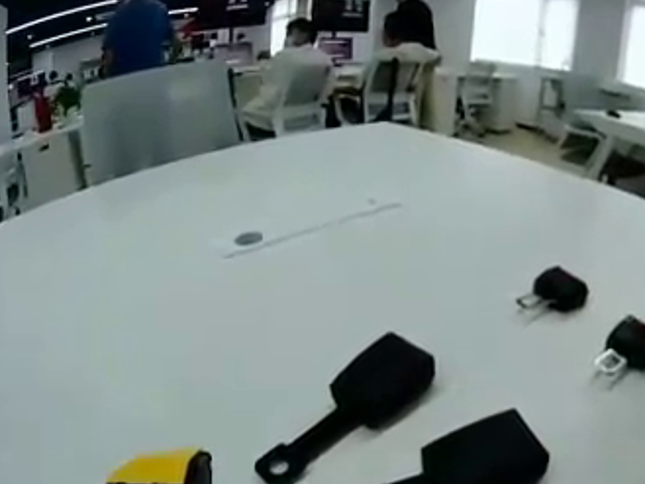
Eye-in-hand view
Question: Say the depth of the spot at <202, 0>. (in cm)
Answer: 311 centimetres

Question: For the log: distance between the spot at <353, 281> and the spot at <91, 236> in cm?
Answer: 49 centimetres

Question: Is the spot at <308, 171> further away from the camera than the spot at <275, 85>?
Answer: no

